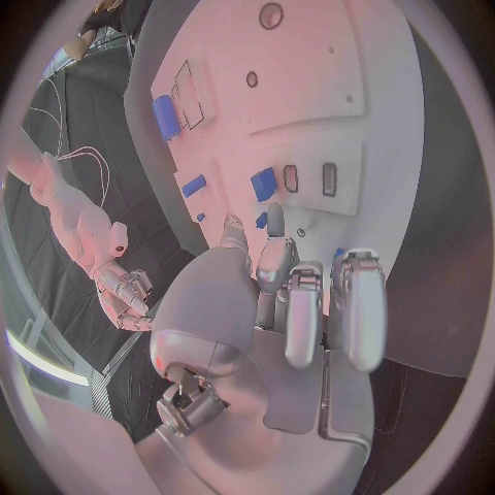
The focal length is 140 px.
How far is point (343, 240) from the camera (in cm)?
12.9
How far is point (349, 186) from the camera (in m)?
0.094
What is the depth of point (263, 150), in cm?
13.1
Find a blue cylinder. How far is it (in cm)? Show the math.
Location: (200, 180)
Opposite edges: (182, 193), (204, 179)
Apparent size = sqrt((204 - 182)^2 + (193 - 179)^2) = 26 px
Actual size: about 3.8 cm
Distance = focal length * actual size / apparent size = 140 * 3.8 / 26 = 20.5 cm
